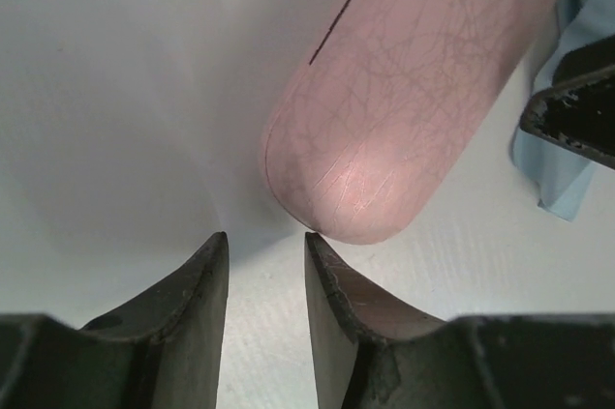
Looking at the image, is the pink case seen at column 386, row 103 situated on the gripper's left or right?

Right.

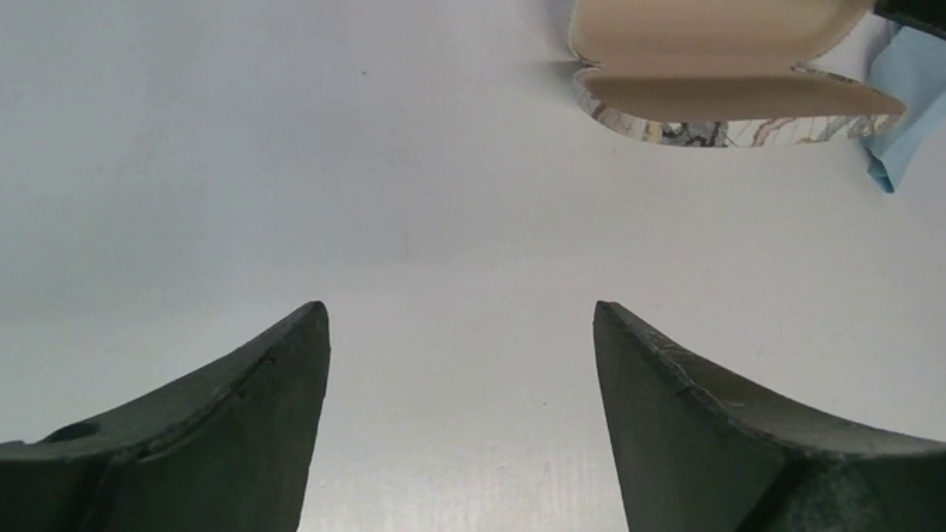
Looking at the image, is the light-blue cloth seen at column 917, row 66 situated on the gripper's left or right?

Right.

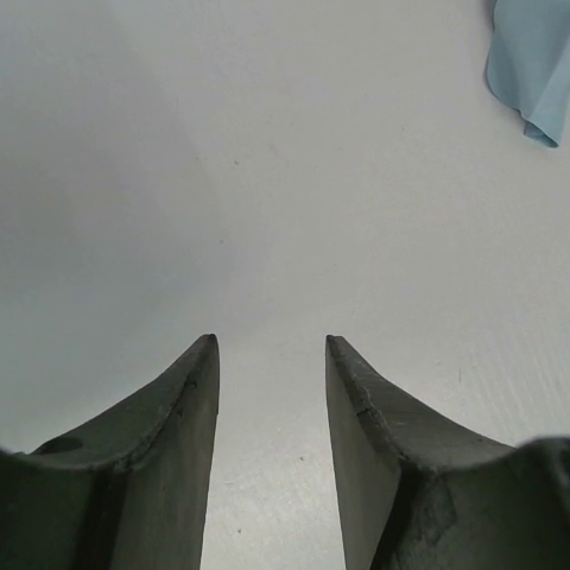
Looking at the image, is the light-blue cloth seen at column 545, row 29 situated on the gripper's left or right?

Right.

